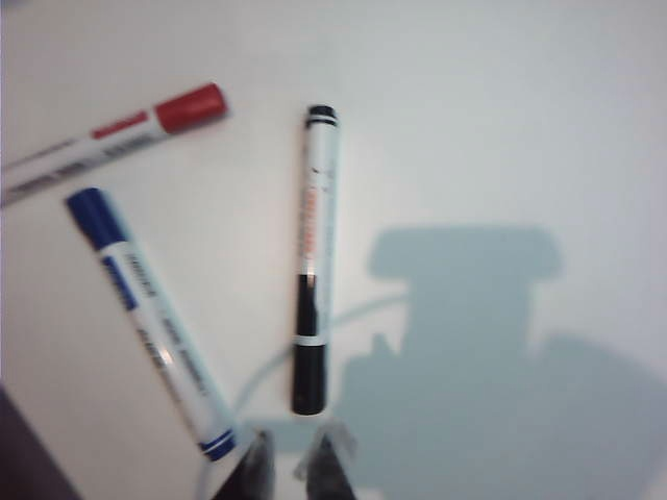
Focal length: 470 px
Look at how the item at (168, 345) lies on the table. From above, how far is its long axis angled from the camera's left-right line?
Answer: 59 deg
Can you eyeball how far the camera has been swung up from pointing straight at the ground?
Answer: 5 deg
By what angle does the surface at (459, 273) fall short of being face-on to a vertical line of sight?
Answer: 0 deg
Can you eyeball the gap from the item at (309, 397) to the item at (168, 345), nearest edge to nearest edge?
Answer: 1 inch
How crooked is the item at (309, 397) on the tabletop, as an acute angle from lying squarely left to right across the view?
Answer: 88 deg
